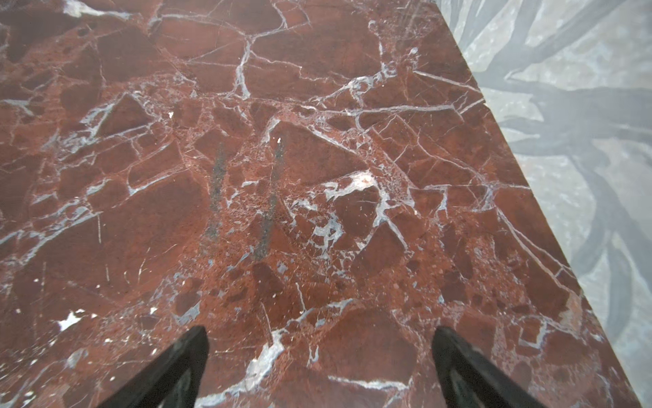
Pixel (389, 83) appears at a camera distance of 26.1 cm.
Seen from the camera, pixel (569, 133) lies further off than pixel (258, 219) by about 5.0 cm.
The depth at pixel (424, 372) is 17.1 cm.
Measured from the camera, pixel (305, 45) is 26.5 cm away.
The real-world distance between pixel (424, 372) and pixel (258, 219) is approximately 16.8 cm.
Pixel (560, 227) sits 25.0 cm from the camera.
The range from the camera to pixel (553, 74) is 25.1 cm.
